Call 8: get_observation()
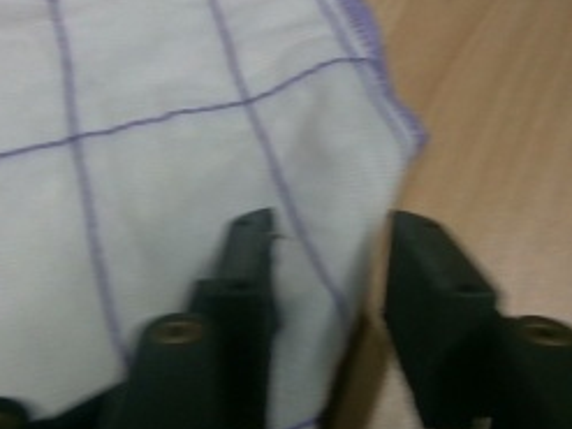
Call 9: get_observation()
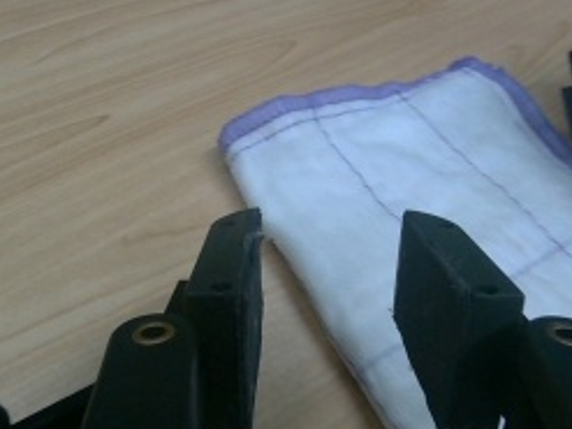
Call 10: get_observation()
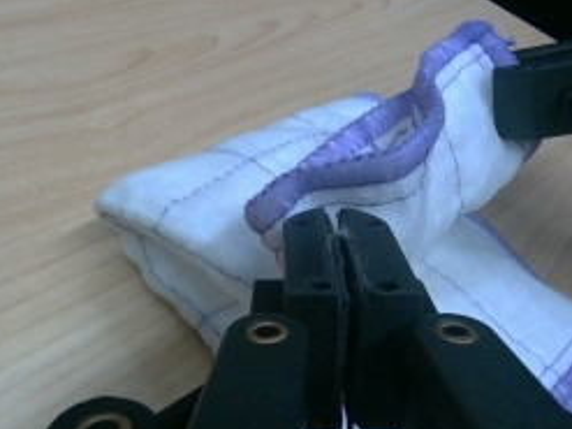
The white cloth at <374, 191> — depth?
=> It's about 0.114 m away.
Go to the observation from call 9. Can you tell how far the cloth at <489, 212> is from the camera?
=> I'd estimate 0.175 m.
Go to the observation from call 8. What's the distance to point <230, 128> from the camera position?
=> Estimated at 0.136 m.
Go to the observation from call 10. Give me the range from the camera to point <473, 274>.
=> The depth is 0.189 m.
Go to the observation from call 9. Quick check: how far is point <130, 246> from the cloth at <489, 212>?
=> Around 0.122 m, point to point.
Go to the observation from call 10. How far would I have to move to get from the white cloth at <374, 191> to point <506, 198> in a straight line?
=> Just about 0.163 m.
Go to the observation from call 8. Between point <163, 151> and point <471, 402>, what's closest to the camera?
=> I'd say point <471, 402>.
